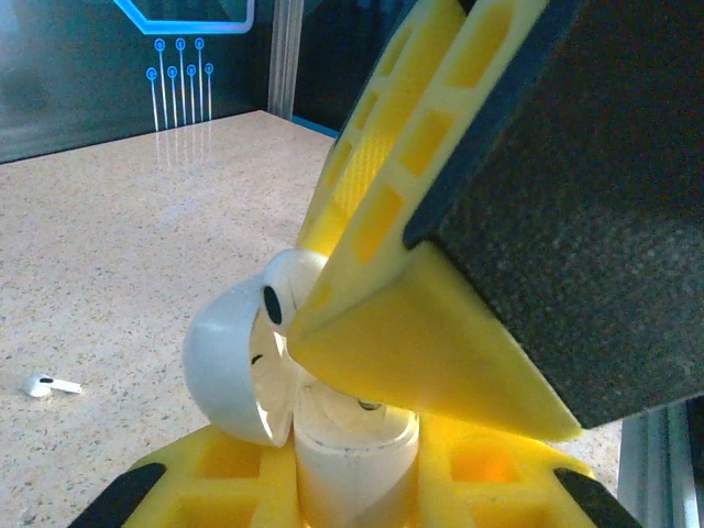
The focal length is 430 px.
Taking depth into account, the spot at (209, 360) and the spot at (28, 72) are 62 centimeters apart.
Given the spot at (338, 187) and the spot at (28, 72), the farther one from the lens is the spot at (28, 72).
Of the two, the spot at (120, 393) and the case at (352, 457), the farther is the spot at (120, 393).
